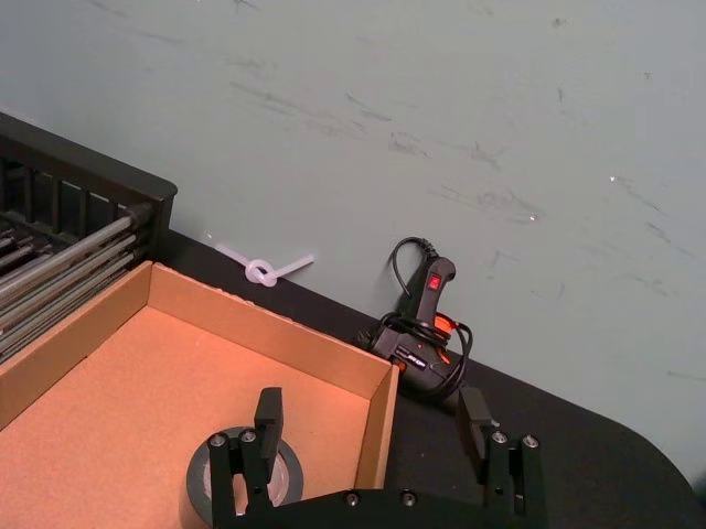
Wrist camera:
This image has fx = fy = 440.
<question>What's the camera depth reading for the point at (243, 425)?</question>
<answer>As far as I can tell, the point at (243, 425) is 27.4 cm from the camera.</answer>
<question>Estimate how far from the lens the point at (335, 172) is.</question>
<answer>The point at (335, 172) has a depth from the camera of 36.8 cm.</answer>
<question>Let me know the depth of the point at (565, 186).</question>
<answer>The z-distance from the camera to the point at (565, 186) is 33.2 cm.</answer>
